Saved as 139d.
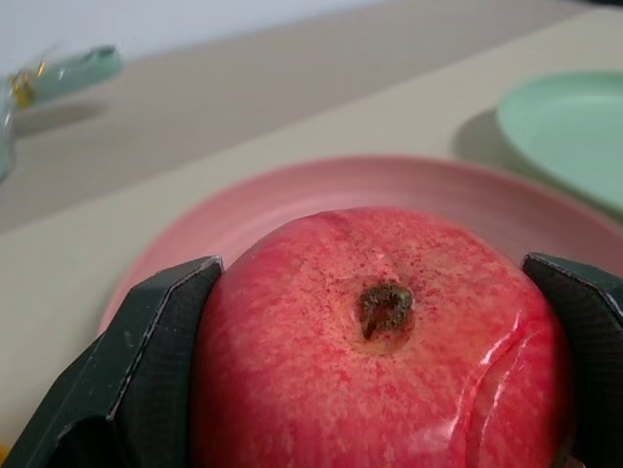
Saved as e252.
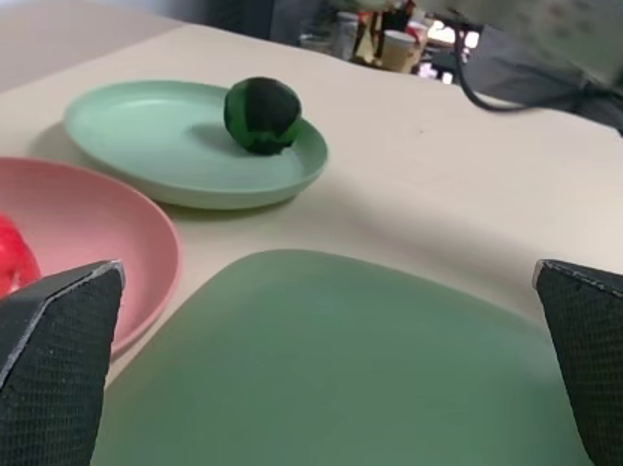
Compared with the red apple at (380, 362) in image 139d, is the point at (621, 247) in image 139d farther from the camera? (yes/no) Yes
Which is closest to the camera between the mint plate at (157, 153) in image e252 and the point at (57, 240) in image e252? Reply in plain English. Between the mint plate at (157, 153) in image e252 and the point at (57, 240) in image e252, the one that comes first in depth is the point at (57, 240) in image e252.
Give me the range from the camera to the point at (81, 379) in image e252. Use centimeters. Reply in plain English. The point at (81, 379) in image e252 appears at a camera distance of 8.1 centimetres.
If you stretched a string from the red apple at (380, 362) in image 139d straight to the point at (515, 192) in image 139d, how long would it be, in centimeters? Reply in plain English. Measured in 3D, the distance from the red apple at (380, 362) in image 139d to the point at (515, 192) in image 139d is 18.0 centimetres.
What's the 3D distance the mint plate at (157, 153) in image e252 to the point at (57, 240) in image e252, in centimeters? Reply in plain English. A string stretched from the mint plate at (157, 153) in image e252 to the point at (57, 240) in image e252 would measure 13.5 centimetres.
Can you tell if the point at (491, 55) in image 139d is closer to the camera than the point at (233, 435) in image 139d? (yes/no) No
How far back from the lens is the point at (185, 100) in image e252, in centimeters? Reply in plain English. The point at (185, 100) in image e252 appears at a camera distance of 53.4 centimetres.
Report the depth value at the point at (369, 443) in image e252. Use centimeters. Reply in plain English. The estimated depth of the point at (369, 443) in image e252 from the camera is 24.6 centimetres.
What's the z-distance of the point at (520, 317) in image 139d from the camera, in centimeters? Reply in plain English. The point at (520, 317) in image 139d appears at a camera distance of 7.3 centimetres.
